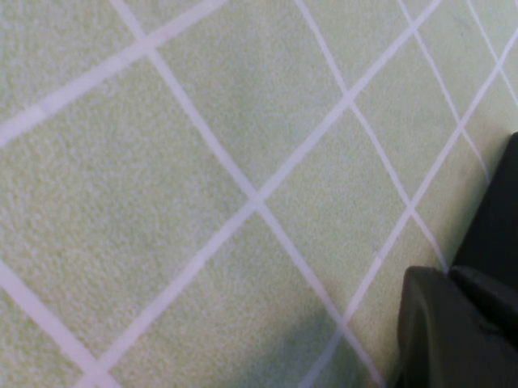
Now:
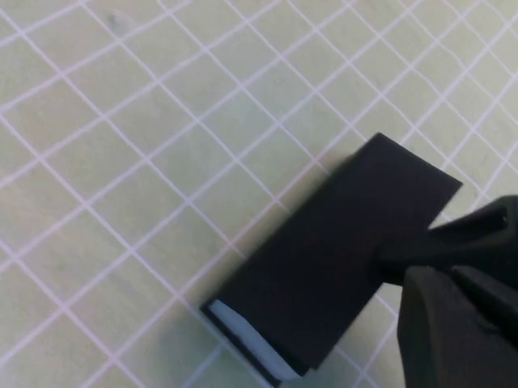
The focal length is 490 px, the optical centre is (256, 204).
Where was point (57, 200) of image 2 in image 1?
out of view
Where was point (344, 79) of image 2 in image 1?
out of view
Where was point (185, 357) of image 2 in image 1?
out of view
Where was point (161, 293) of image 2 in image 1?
out of view
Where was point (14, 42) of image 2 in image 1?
out of view
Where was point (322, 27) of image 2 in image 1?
out of view
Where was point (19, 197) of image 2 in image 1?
out of view
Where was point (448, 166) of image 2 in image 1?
out of view
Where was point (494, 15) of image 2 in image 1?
out of view
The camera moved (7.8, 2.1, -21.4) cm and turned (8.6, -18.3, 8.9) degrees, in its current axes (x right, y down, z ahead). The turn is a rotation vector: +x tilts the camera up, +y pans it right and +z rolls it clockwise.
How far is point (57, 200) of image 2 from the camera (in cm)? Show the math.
Same point in image 1: out of view, so can't triangulate
Estimated depth: about 28.9 cm
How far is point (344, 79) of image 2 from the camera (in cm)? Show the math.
Same point in image 1: out of view, so can't triangulate
Estimated depth: about 39.8 cm
